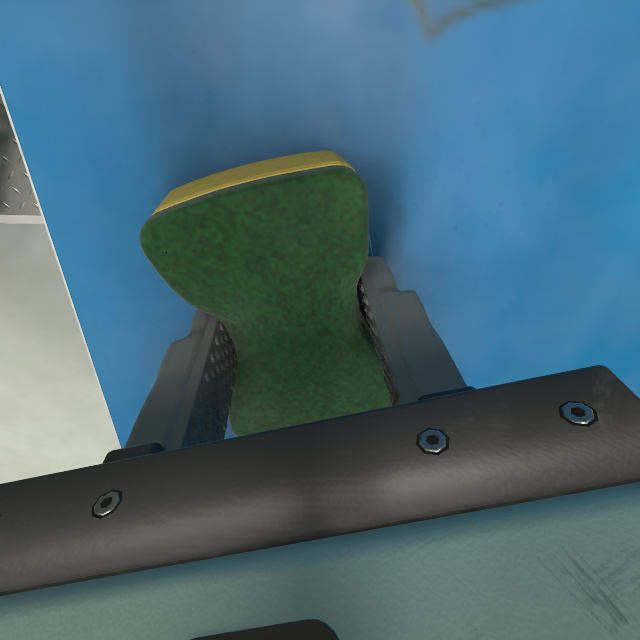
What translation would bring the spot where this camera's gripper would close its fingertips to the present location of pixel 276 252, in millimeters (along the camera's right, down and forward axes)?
(-4, -11, -37)

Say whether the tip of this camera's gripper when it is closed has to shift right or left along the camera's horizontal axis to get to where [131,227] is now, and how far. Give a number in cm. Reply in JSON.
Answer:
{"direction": "left", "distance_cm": 5.8}

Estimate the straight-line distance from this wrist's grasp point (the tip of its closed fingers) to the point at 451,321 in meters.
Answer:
0.068

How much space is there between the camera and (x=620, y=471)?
4.9cm

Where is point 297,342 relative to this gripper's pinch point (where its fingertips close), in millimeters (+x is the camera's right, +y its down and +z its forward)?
(1, 16, -19)

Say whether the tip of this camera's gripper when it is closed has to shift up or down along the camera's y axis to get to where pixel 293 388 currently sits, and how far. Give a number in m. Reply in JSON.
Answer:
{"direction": "down", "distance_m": 0.033}

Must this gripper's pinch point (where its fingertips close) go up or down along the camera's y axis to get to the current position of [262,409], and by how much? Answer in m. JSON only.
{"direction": "down", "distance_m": 0.042}

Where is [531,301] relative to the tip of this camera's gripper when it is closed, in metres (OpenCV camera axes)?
(0.097, 0.001, 0.016)

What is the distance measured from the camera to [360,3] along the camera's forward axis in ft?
0.367

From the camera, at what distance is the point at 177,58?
0.116 metres

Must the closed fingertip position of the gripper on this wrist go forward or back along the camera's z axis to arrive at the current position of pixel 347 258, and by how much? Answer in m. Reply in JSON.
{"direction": "back", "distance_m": 0.033}

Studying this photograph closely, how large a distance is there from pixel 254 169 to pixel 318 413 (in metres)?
0.088

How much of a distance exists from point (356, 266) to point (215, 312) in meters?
0.047

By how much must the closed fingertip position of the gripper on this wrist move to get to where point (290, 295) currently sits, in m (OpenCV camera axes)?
(0.000, 0.001, -0.029)

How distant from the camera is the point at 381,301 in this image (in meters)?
0.116

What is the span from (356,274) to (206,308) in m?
0.048

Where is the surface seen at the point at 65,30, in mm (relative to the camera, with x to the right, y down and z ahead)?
(-71, -80, 111)

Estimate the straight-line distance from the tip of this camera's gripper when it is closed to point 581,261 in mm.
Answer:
113

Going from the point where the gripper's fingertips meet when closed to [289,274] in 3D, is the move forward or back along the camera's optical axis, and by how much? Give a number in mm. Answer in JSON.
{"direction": "back", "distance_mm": 33}

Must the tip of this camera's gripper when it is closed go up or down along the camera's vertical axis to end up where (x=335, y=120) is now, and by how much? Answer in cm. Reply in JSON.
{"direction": "up", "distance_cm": 5.4}
